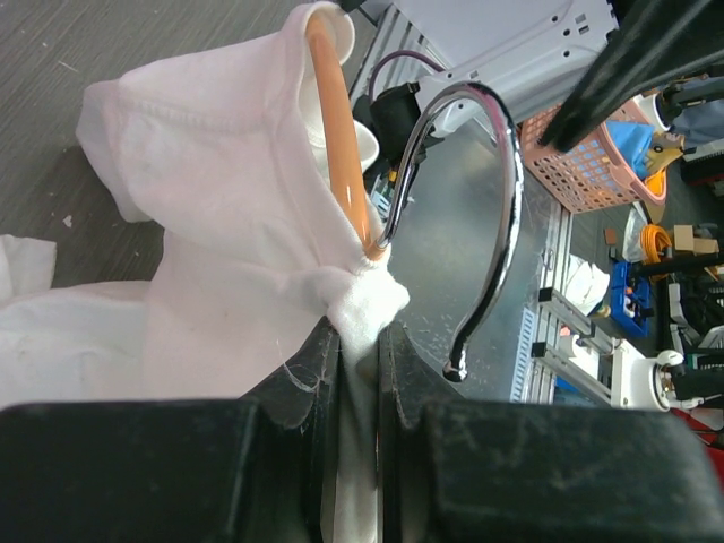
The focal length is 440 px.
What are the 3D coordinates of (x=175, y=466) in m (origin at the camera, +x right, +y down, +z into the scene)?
(-0.014, 0.014, 0.032)

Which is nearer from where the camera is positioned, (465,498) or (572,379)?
(465,498)

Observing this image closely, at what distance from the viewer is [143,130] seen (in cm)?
27.5

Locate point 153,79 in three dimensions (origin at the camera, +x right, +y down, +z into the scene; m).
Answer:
(-0.128, -0.119, 0.269)

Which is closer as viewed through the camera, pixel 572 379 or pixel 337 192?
pixel 337 192

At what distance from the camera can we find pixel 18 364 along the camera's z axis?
33.7 cm

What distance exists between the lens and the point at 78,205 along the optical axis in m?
0.406

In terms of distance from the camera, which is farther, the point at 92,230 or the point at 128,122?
the point at 92,230

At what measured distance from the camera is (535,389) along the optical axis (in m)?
0.782

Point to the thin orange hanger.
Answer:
[337, 125]

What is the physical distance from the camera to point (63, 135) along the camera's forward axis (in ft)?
1.341

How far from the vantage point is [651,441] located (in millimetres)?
34

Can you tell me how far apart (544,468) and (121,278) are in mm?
454

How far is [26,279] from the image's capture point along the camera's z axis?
0.371m

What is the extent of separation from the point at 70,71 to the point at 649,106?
132.9cm

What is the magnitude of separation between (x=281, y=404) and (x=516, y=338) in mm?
762

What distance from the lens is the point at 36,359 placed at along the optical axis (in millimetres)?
344
